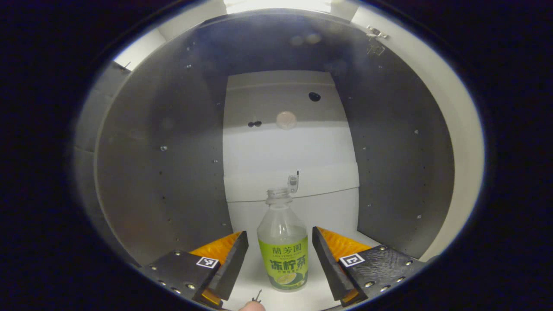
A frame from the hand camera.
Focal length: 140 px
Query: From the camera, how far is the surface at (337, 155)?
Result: Close to 32.6 cm.
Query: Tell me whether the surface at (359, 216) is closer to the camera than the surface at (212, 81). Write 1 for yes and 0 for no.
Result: 0
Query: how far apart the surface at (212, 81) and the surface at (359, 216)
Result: 54.2 cm or so.
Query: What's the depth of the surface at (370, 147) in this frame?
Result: Roughly 26.0 cm.
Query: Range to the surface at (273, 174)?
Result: I'd estimate 31.9 cm.
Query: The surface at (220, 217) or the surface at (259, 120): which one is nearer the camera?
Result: The surface at (220, 217) is nearer the lens.
